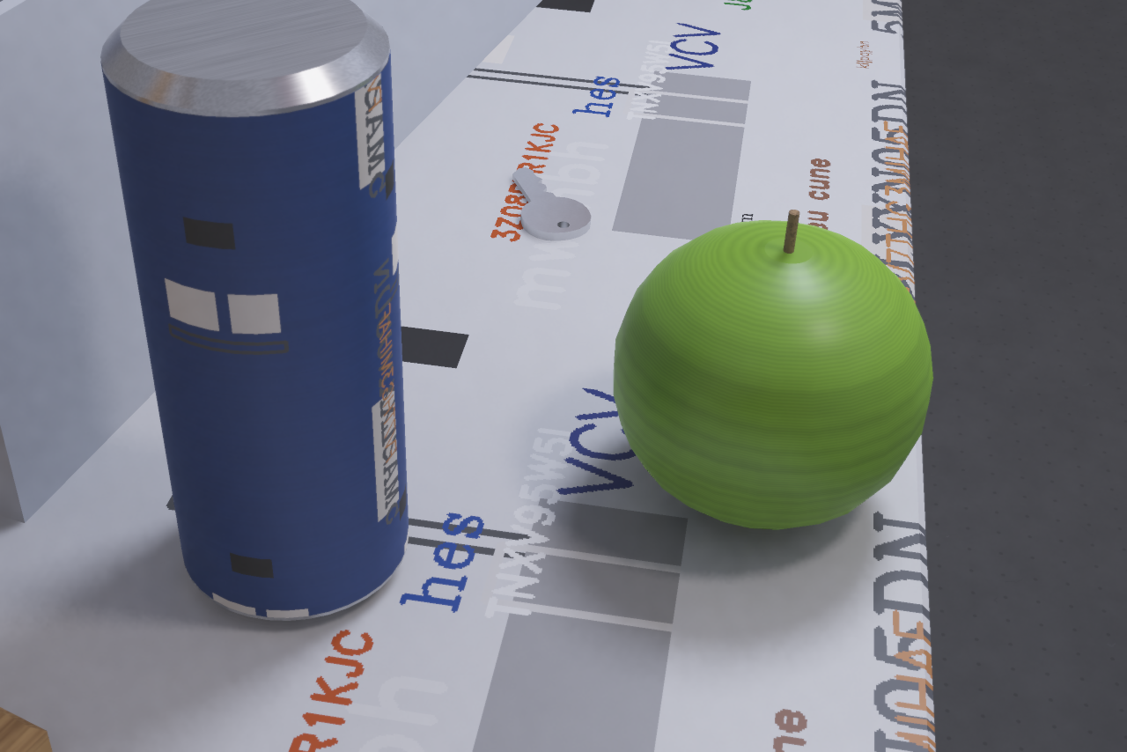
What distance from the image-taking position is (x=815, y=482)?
1.085 feet

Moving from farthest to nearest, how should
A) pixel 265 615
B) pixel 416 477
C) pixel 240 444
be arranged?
1. pixel 416 477
2. pixel 265 615
3. pixel 240 444

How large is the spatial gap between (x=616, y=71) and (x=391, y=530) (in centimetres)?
28.7

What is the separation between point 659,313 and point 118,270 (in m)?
0.138

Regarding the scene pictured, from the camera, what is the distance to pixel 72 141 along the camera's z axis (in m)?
0.341

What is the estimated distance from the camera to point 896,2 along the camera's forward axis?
0.635 metres

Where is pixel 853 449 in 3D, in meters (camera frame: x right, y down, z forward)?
(0.064, 0.016, 0.328)

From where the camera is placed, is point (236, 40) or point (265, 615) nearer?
point (236, 40)

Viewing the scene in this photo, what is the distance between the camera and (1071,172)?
5.862 ft

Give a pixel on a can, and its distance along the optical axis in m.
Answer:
[268, 291], 0.278 m

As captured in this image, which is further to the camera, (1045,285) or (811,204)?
(1045,285)

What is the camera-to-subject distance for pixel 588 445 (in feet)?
1.280

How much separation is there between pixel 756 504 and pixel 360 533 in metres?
0.089

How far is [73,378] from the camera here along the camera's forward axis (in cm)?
36.4

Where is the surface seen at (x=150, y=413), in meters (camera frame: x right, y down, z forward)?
(-0.110, 0.010, 0.394)

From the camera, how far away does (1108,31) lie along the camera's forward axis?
6.979ft

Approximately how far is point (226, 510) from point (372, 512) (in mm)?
32

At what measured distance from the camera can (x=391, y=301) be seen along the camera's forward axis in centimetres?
30.3
